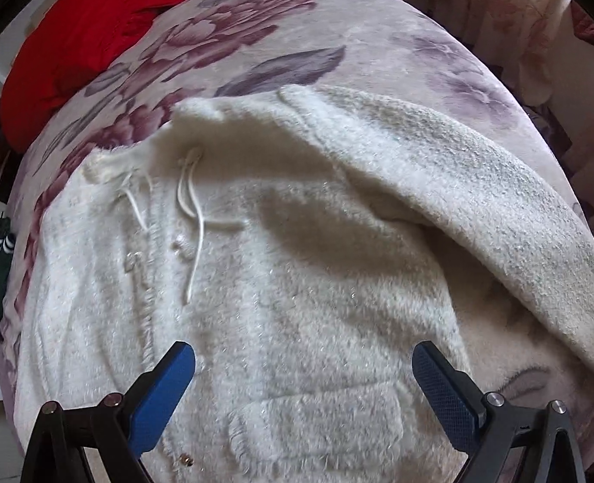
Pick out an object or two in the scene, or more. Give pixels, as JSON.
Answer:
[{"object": "pocket", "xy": [313, 421]}, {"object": "red garment", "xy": [85, 37]}, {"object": "white fuzzy hooded sweater", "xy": [300, 274]}, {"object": "floral bed blanket", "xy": [257, 37]}]

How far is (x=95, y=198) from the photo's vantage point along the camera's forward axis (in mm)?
343

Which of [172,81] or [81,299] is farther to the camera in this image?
[172,81]

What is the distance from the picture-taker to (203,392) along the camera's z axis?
21.1cm

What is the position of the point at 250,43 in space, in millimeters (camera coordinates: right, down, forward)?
(-107, -449, 465)

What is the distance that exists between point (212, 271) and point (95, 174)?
31.0 centimetres

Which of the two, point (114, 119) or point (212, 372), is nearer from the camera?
point (212, 372)

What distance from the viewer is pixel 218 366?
221 mm

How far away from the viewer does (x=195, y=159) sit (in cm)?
32.6

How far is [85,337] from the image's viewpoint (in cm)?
26.4

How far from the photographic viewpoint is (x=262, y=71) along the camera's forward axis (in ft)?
1.356

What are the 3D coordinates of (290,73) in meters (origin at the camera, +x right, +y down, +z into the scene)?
(-0.012, -0.300, 0.400)

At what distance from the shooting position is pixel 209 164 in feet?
1.058

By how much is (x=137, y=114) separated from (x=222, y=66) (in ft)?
0.645

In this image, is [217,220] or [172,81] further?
[172,81]

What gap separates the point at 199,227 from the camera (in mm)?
285

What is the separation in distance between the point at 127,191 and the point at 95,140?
0.813 feet

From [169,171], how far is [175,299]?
7.17 inches
